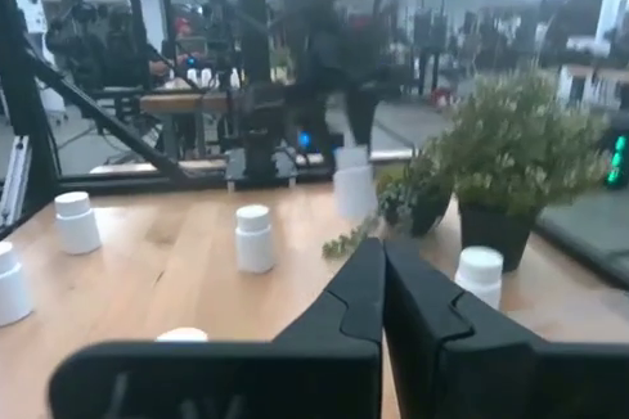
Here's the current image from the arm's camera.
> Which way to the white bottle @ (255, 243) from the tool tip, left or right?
Left.
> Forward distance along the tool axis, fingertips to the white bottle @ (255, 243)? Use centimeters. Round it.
Around 32 cm.
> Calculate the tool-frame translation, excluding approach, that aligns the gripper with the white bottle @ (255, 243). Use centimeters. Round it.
10 cm to the left; 16 cm down.
